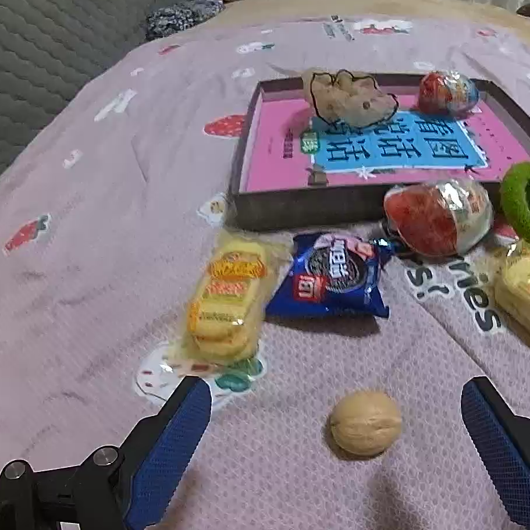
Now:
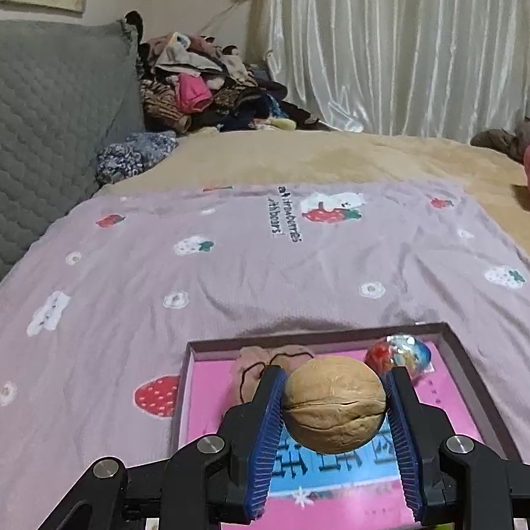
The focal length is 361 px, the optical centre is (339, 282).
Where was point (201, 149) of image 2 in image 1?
[251, 5]
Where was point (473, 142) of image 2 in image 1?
[519, 11]
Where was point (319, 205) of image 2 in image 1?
[371, 25]
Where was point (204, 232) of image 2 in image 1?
[264, 40]
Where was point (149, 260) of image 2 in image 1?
[214, 59]
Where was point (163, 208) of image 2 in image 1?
[222, 35]
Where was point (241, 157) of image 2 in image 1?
[291, 7]
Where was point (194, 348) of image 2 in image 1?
[264, 88]
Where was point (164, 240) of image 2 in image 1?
[227, 48]
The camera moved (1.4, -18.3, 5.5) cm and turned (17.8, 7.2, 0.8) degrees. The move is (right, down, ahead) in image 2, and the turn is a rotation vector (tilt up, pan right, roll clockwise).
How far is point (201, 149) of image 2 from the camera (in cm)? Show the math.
In image 1: (251, 5)
Lens distortion: too large to triangulate
Depth ≈ 118.8 cm
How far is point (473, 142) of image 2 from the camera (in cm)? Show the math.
In image 1: (519, 11)
Lens distortion: too large to triangulate
Depth ≈ 166.4 cm
